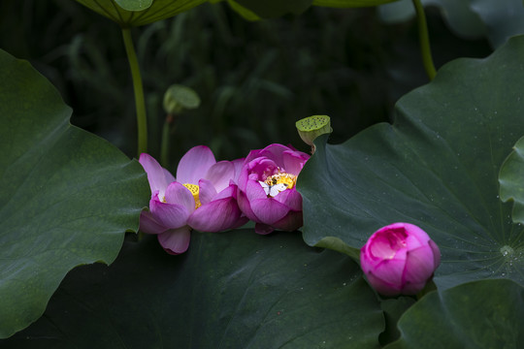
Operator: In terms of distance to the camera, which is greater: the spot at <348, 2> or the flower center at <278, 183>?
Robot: spot at <348, 2>
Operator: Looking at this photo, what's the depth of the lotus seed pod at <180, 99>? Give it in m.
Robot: 1.95
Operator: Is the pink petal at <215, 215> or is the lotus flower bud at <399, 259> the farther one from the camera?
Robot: pink petal
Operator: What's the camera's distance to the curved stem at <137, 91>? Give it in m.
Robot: 1.68
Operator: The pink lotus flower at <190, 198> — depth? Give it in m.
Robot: 1.50
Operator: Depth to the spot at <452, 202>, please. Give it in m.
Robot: 1.54
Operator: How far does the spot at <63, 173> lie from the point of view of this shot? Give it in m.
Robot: 1.51
